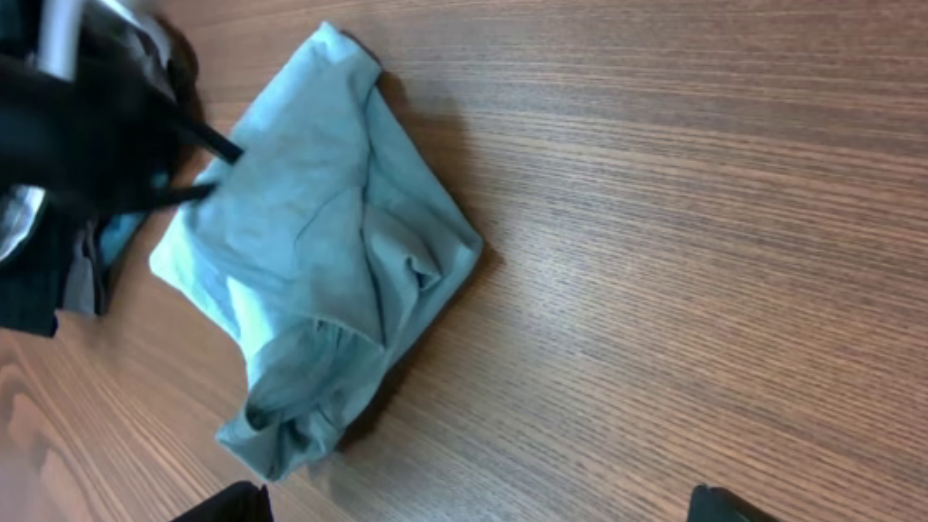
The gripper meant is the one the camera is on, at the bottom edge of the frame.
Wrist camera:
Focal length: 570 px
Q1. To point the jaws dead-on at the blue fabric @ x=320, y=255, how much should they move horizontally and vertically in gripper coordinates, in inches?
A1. left 3.3 and down 1.0

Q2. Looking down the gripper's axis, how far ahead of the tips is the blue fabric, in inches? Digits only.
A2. 7.9

